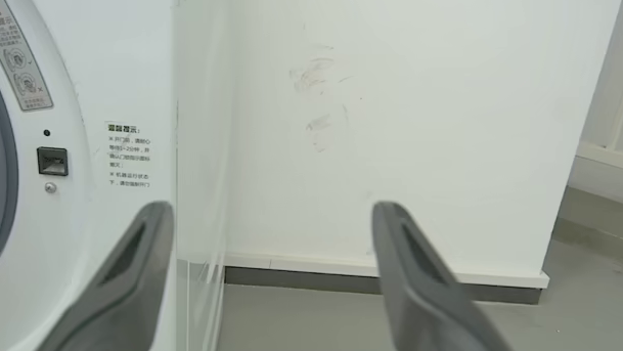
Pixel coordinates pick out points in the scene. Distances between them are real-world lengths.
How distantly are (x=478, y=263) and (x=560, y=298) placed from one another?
0.784 ft

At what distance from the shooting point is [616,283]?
125.6 cm

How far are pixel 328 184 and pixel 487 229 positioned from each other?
33.8 cm

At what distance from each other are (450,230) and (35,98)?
87.4cm

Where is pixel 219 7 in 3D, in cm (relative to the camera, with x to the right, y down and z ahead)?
(-10.3, -18.6, 55.7)

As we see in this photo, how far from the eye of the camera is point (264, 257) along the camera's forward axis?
3.541 feet

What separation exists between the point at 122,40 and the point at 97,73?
29 millimetres

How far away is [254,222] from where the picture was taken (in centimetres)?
105.5

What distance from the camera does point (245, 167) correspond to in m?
1.012

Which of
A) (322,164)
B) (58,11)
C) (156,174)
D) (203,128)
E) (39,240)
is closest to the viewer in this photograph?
(58,11)

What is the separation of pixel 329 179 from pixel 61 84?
70.9 cm

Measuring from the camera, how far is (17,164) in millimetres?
377

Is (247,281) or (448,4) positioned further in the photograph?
(247,281)

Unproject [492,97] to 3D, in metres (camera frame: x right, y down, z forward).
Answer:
(0.331, -0.144, 0.973)

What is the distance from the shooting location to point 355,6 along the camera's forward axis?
91.3cm

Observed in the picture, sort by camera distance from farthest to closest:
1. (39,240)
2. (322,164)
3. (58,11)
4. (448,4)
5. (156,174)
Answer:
(322,164) → (448,4) → (39,240) → (156,174) → (58,11)

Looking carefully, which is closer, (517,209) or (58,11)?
(58,11)

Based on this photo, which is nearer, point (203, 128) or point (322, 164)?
point (203, 128)

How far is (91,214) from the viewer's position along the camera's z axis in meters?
0.372

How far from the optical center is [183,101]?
369 millimetres

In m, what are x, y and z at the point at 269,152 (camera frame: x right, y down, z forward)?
(-0.085, -0.046, 1.005)

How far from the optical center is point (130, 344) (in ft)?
0.270

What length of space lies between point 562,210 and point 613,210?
18.3 centimetres
